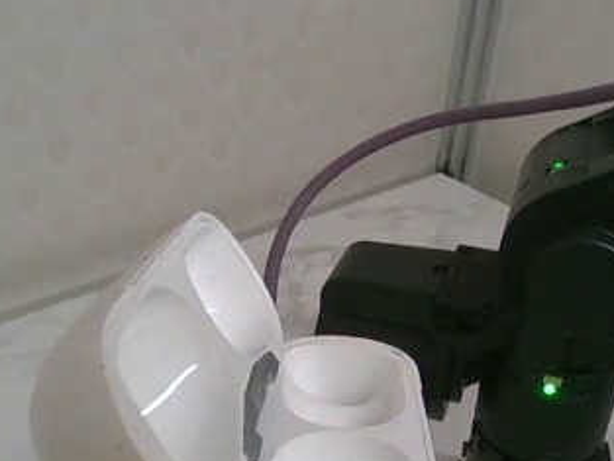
Input: Point (73, 163) or point (275, 397), which one's closer?
Output: Point (275, 397).
Input: Let me know the depth of point (565, 297).
Output: 255 mm.
Input: From the camera's viewpoint, is point (285, 460) closer in than point (53, 332)?
Output: Yes.
Input: Can you tell how far point (110, 146) is from the camera?
Output: 671 mm.
Input: In this picture, how far from the camera is point (385, 91)?
Output: 872 mm.
Input: Estimate the distance that separates point (110, 146) and point (53, 332).
Output: 167 mm.
